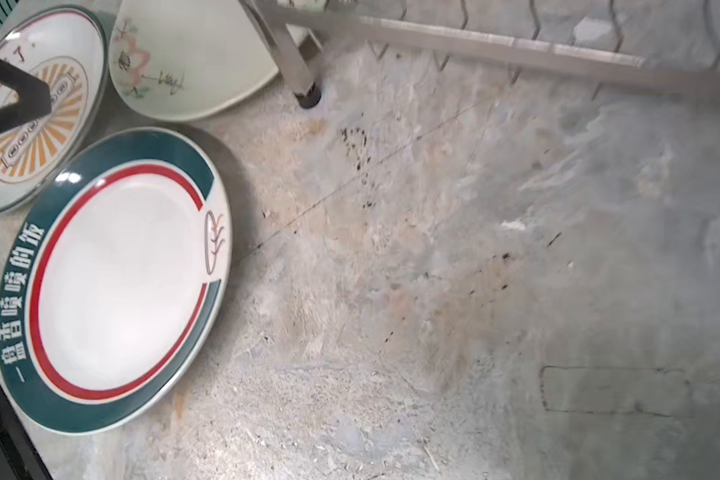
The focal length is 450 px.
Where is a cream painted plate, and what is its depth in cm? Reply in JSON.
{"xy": [190, 61], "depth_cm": 35.6}
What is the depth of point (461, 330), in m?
0.225
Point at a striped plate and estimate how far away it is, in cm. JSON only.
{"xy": [114, 275], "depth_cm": 32.8}
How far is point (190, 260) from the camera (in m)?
0.304
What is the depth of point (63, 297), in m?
0.337
